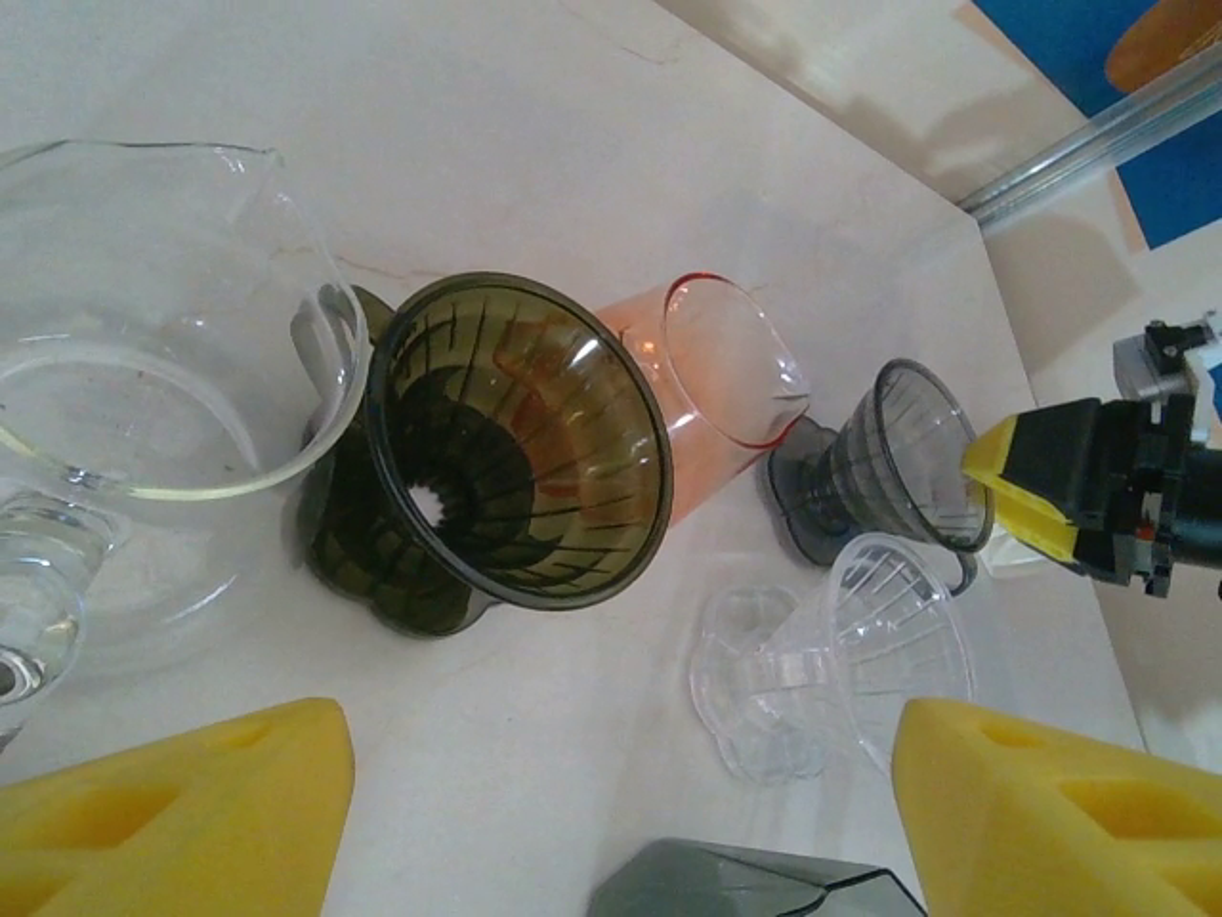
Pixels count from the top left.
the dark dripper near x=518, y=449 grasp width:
0.12 m
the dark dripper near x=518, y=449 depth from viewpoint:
0.28 m
